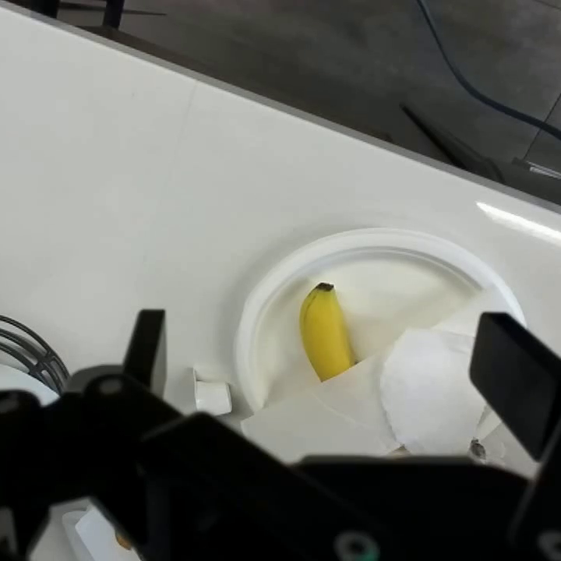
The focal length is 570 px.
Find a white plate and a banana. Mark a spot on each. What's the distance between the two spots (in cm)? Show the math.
White plate: at (404, 277), depth ≈ 44.1 cm
Banana: at (321, 316), depth ≈ 44.1 cm
Difference in the image plane ≈ 7.1 cm
Depth difference = 44.1 − 44.1 = 0.0 cm
Distance = √(difference in the image plane² + depth difference²) = √(7.1² + 0.0²) = 7.1 cm
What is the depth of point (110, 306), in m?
0.505
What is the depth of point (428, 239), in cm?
41.3
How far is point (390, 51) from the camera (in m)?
1.154
